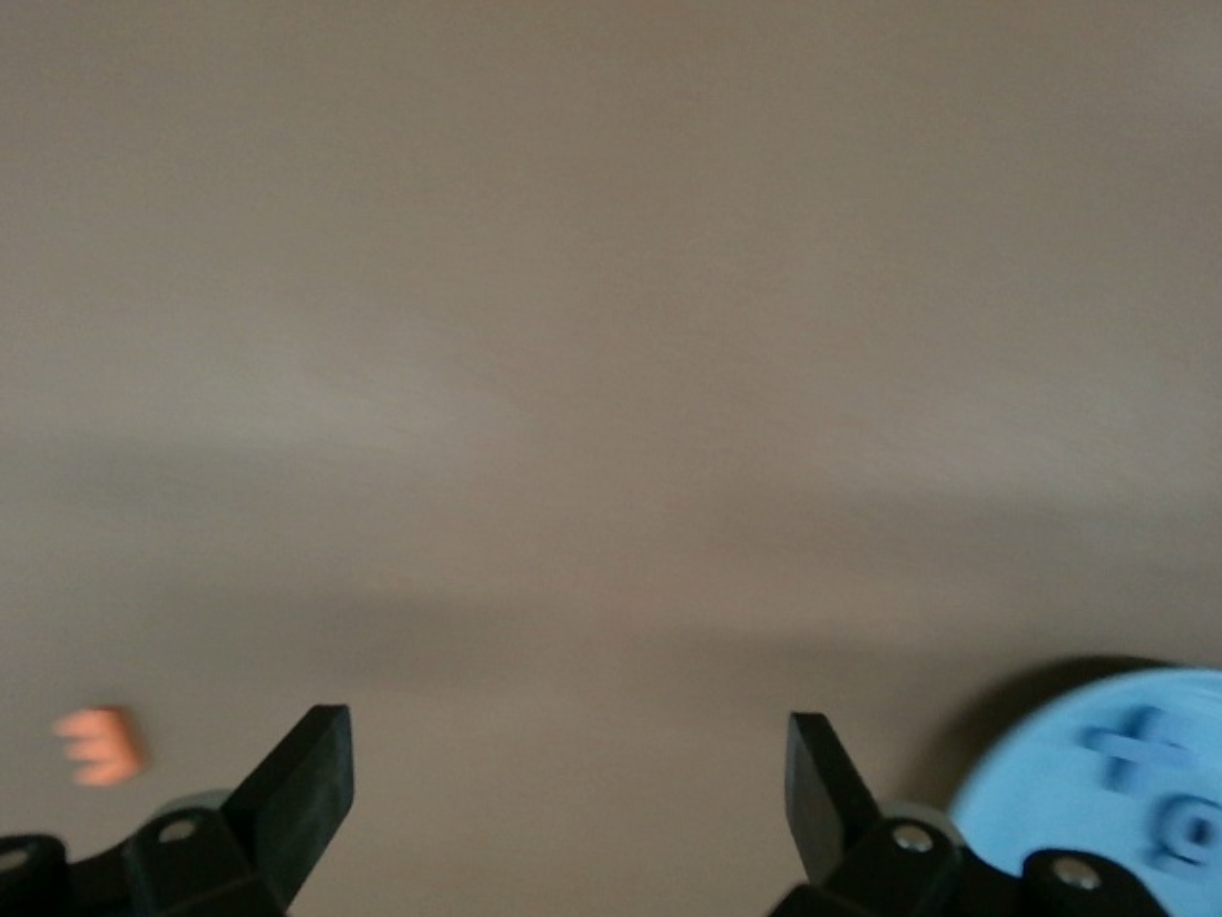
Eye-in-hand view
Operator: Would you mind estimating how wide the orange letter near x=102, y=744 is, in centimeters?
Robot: 3.4 cm.
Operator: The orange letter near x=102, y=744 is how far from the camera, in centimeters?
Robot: 32.2 cm.
